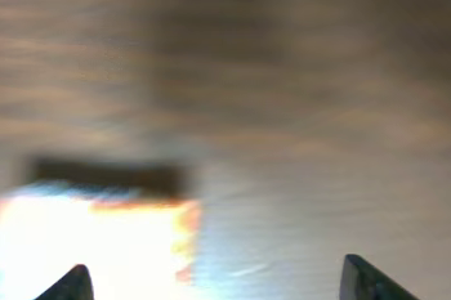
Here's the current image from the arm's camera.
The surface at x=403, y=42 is 0.0 cm above the table.
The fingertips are 9.4 cm off the table.
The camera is 18.7 cm above the table.
